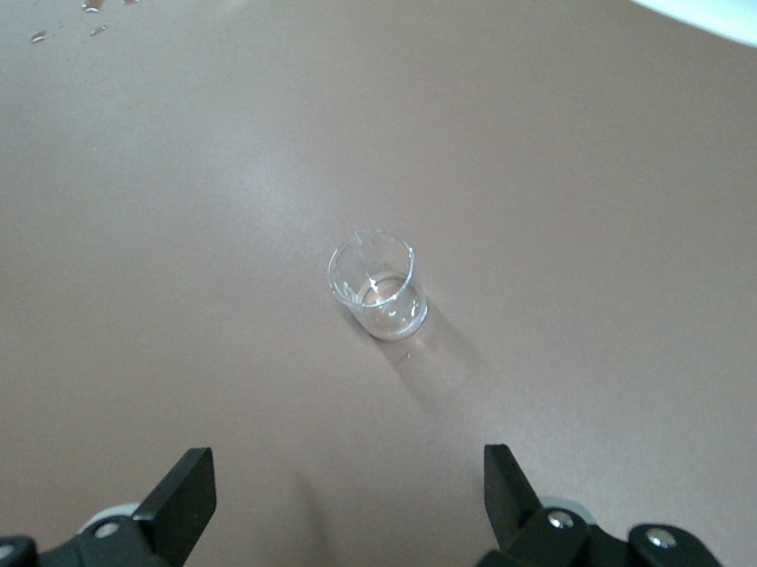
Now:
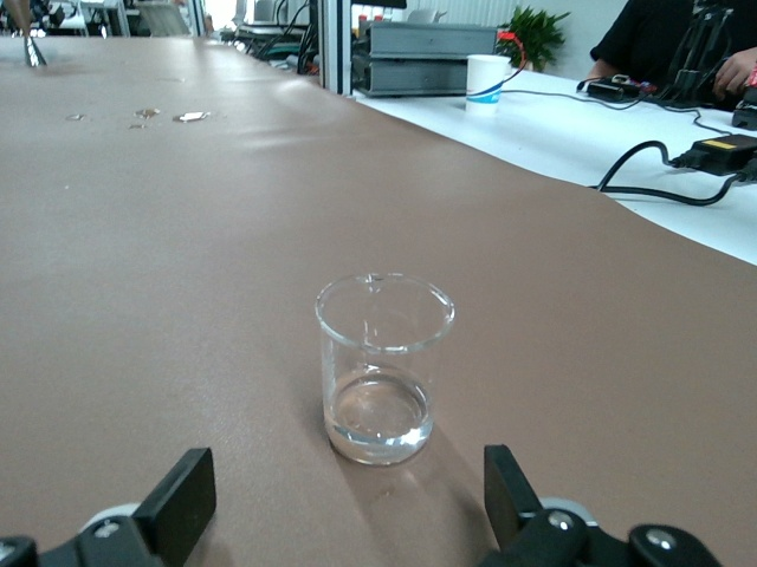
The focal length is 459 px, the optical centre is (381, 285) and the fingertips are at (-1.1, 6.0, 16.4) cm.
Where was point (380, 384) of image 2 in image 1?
[388, 287]
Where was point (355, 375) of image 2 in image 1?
[370, 287]
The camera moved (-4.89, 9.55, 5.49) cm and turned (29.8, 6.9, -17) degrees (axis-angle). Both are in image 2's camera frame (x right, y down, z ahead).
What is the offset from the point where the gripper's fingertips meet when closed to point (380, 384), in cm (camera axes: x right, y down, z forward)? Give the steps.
Same point in image 1: (388, 287)
Lens distortion: small
Without the rotation = (388, 287) rotated by (-29.8, -6.9, 17) degrees = (288, 541)
Shift in y = 541 - 384 = 157 px
Pixels from centre = 541 - 285 = 256 px
Depth = (focal length × move down - pixels from centre × move ahead) / shift = (459 × 9.55 - 256 × 5.49) / 157 = (4383.45 - 1405.44) / 157 = 2978.01 / 157 = 19.0 cm
Right of the camera = (x - centre x) × depth / focal length = (380 - 381) × 19.0 / 459 = 0.0 cm
Down from the camera = (y - centre y) × depth / focal length = (384 - 285) × 19.0 / 459 = 4.1 cm
From the fingertips = (right, down, depth) - fingertips = (0.0, 4.1, 19.0) - (-1.1, 6.0, 16.4) = (1.1, -1.9, 2.6) cm
Is that point where the fingertips would close? no
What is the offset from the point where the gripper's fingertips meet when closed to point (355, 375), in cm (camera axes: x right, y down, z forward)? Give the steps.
Same point in image 1: (370, 287)
Lens distortion: small
Without the rotation = (370, 287) rotated by (-29.8, -6.9, 17) degrees = (268, 535)
Shift in y = 535 - 375 = 160 px
Pixels from centre = 535 - 285 = 250 px
Depth = (focal length × move down - pixels from centre × move ahead) / shift = (459 × 9.55 - 250 × 5.49) / 160 = (4383.45 - 1372.5) / 160 = 3010.95 / 160 = 18.8 cm
Right of the camera = (x - centre x) × depth / focal length = (355 - 381) × 18.8 / 459 = -1.1 cm
Down from the camera = (y - centre y) × depth / focal length = (375 - 285) × 18.8 / 459 = 3.7 cm
From the fingertips = (right, down, depth) - fingertips = (-1.1, 3.7, 18.8) - (-1.1, 6.0, 16.4) = (0.0, -2.3, 2.4) cm
Is that point where the fingertips would close? no
